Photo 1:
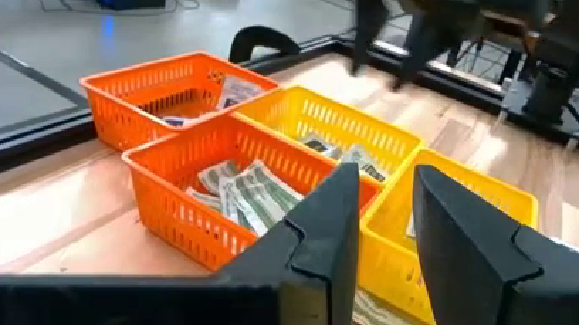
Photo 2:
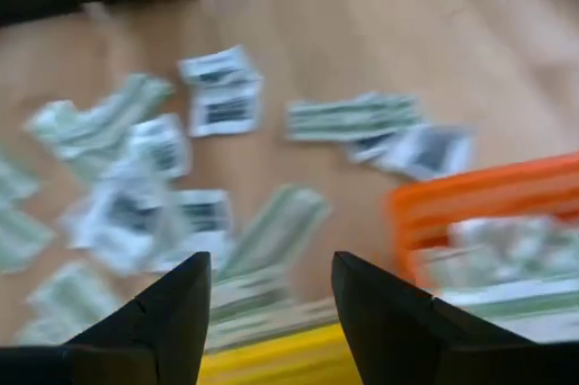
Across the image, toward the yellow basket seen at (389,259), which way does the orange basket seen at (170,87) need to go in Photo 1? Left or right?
right
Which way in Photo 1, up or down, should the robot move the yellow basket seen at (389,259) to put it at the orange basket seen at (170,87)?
up
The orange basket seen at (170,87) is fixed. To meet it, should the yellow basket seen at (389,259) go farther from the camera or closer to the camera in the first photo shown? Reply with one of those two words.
farther
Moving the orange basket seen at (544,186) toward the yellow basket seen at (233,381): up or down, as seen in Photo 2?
down
